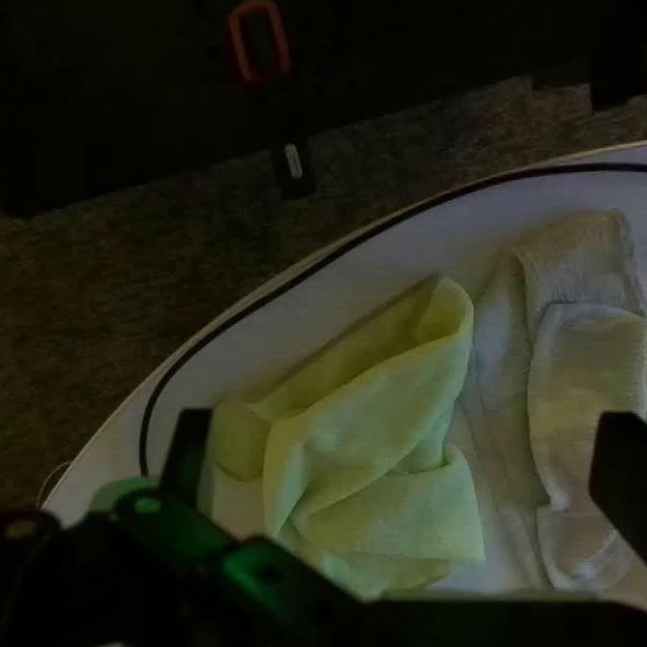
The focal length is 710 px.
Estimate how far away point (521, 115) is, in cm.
125.7
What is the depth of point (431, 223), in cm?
53.0
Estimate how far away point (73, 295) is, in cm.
136.2
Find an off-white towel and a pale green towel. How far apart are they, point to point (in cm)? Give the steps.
Off-white towel: at (588, 390), depth ~ 53.2 cm
Pale green towel: at (370, 462), depth ~ 54.9 cm
Gap in the image plane ~ 17.1 cm
Depth gap = 54.9 - 53.2 = 1.7 cm
Total distance = sqrt(gap in the image plane**2 + depth gap**2) = sqrt(17.1**2 + 1.7**2) = 17.2 cm
